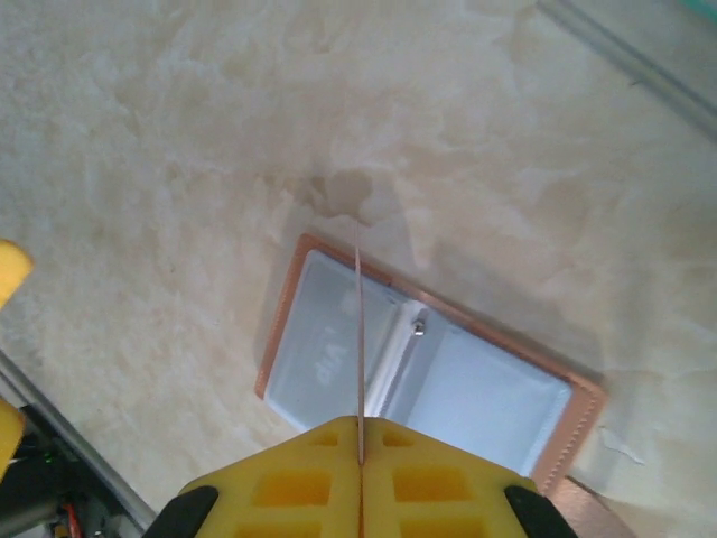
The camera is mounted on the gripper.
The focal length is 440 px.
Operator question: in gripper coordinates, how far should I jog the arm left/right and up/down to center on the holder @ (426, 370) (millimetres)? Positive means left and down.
[-30, 51]
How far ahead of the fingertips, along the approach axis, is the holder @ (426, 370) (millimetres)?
88
